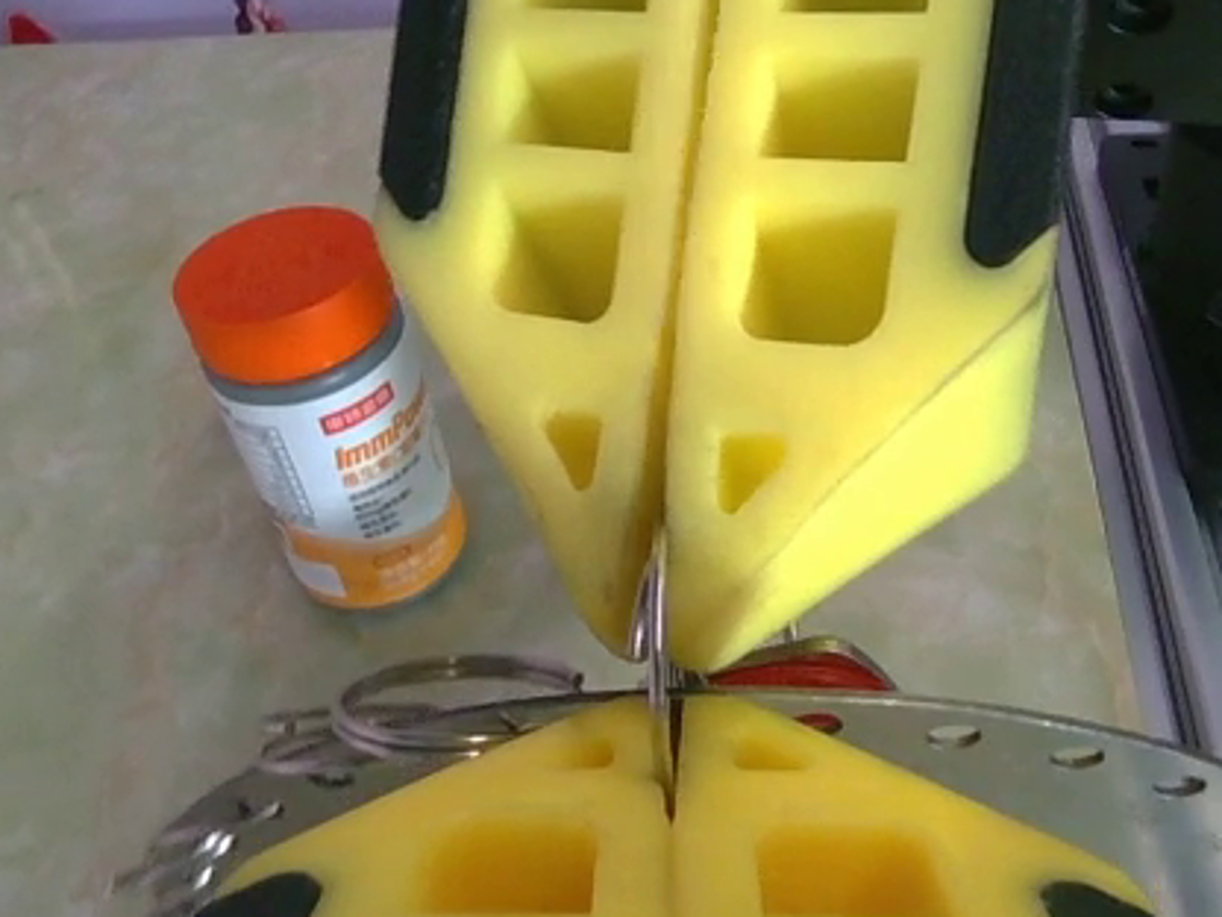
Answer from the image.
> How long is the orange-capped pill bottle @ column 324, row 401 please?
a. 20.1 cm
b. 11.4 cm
b
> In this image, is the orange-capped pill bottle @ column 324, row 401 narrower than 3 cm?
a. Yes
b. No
b
